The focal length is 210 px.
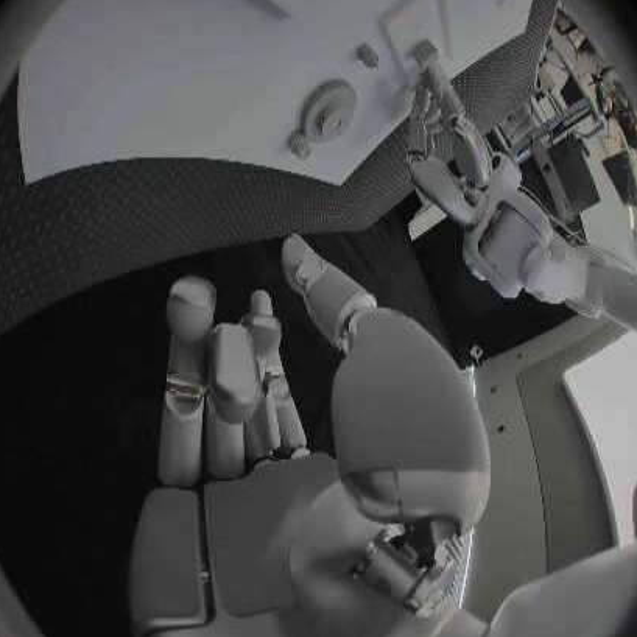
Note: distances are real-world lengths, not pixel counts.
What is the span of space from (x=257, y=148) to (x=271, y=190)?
0.250ft

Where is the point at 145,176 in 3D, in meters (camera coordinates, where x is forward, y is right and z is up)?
(0.119, -0.137, 0.094)

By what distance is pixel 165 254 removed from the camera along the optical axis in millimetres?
209

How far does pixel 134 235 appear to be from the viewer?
15.4 centimetres

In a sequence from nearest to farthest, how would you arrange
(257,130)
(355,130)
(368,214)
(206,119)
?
(206,119) < (257,130) < (355,130) < (368,214)

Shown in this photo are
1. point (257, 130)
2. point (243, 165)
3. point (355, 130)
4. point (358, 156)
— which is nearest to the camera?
point (257, 130)

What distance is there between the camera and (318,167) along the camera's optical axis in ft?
0.840

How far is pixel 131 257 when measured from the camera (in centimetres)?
17.0

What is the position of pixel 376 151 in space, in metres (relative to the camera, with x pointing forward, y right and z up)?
(0.295, 0.094, 0.216)

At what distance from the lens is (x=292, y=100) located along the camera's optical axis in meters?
0.143

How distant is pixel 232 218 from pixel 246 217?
0.073ft

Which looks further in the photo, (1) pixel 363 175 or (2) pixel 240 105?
(1) pixel 363 175

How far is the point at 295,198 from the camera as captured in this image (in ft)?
0.970

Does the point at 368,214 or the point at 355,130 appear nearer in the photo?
the point at 355,130

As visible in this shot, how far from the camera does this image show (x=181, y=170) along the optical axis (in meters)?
0.140

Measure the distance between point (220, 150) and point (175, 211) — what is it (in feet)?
0.229

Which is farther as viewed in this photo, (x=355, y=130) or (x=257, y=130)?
(x=355, y=130)

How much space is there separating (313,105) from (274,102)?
0.111ft

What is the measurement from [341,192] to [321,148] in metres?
0.152

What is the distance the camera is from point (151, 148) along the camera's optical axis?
0.338 feet

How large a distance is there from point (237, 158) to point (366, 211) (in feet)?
1.472

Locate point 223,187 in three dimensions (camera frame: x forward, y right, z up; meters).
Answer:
(0.191, -0.098, 0.111)

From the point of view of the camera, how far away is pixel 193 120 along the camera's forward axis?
110 mm
